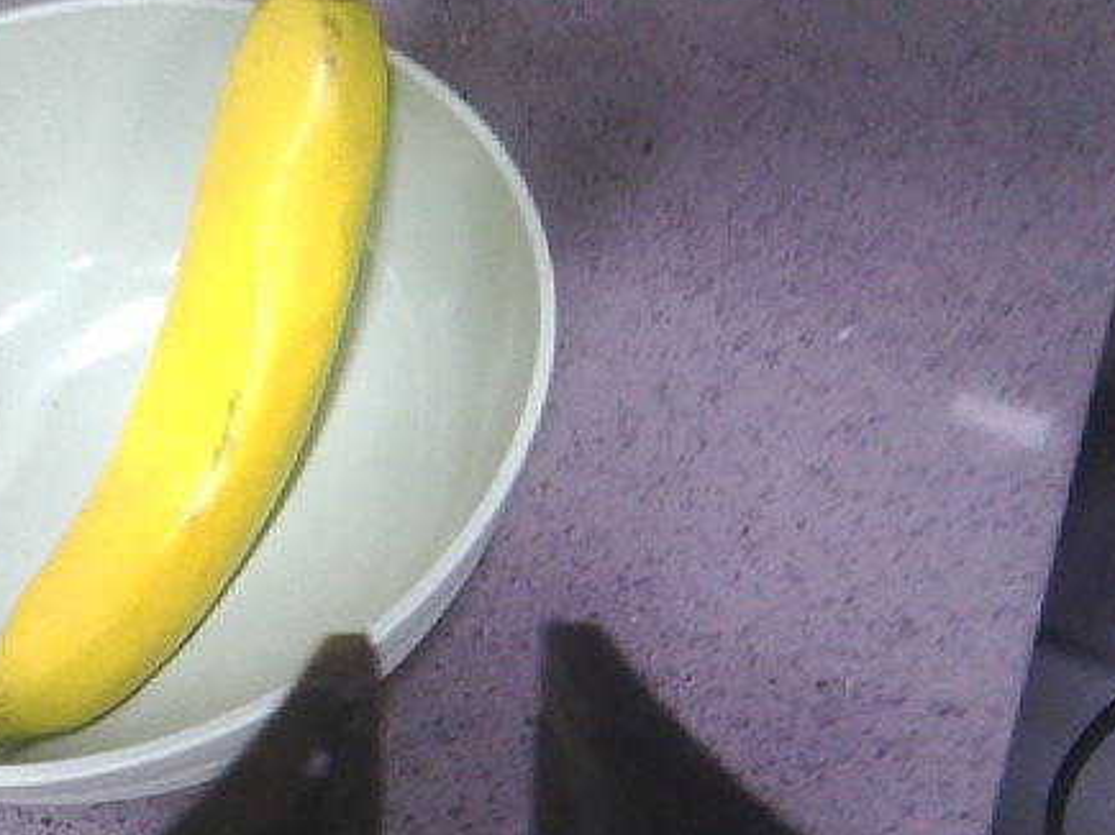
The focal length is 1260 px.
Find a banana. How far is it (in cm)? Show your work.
Location: (231, 388)
Edge pixels: (27, 738), (379, 26)
Size in pixels = sqrt((379 - 27)^2 + (738 - 26)^2) = 794 px
Real size: about 17.5 cm
Depth = focal length * real size / size in pixels = 1260 * 17.5 / 794 = 27.8 cm
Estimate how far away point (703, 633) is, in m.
0.321
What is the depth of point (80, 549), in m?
0.276
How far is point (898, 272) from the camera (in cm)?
38.4
